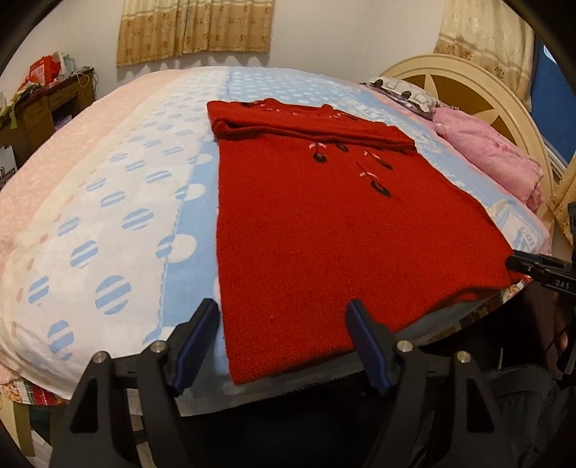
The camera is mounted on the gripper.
Prompt: Depth of the red knitted sweater at (x=317, y=223) from the viewer, in cm? Just the number.
Response: 16.4

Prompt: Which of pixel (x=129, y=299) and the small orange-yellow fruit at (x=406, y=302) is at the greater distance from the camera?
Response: Not visible.

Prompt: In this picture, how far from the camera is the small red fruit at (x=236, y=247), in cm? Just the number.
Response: No small red fruit visible.

